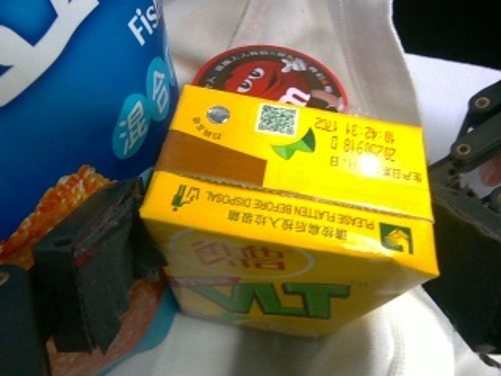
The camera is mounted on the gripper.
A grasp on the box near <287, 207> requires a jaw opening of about 6 centimetres.
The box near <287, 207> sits 7 centimetres from the camera.
